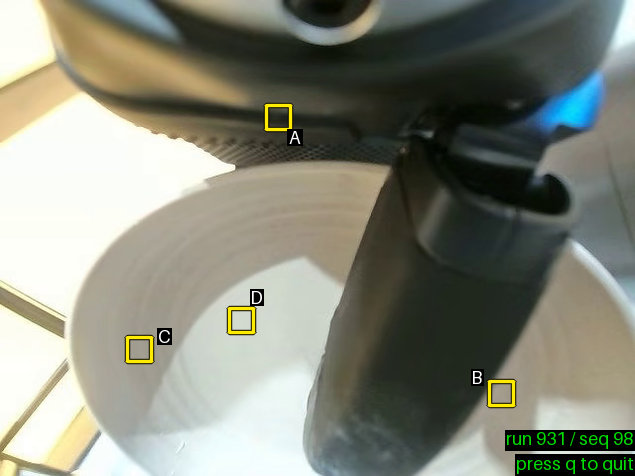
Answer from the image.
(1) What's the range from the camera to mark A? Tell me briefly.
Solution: Close to 6.0 cm.
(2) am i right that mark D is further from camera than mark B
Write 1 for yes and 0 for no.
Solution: 1
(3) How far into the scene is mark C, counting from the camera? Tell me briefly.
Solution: 12.5 cm, roughly.
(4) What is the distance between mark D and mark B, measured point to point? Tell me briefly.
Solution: Approximately 11.0 cm.
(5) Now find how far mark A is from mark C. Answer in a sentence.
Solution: The distance is about 11.6 cm.
